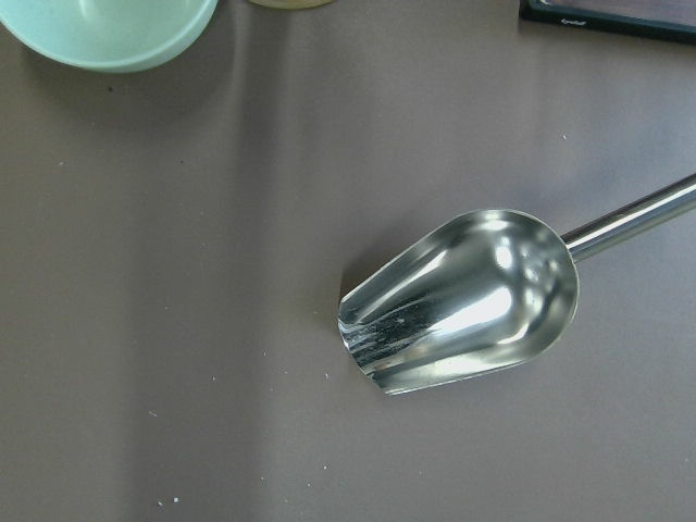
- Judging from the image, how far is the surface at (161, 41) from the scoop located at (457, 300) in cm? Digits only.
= 24.7
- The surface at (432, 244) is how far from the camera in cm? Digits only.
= 30.7
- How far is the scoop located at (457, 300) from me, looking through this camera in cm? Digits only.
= 31.2
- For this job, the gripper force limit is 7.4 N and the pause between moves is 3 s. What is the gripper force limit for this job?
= The gripper force limit is 7.4 N.
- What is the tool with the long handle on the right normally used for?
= scooping loose or dry goods
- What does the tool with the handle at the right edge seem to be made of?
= It seems to be made of shiny metal, probably stainless steel.
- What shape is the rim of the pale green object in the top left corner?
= round
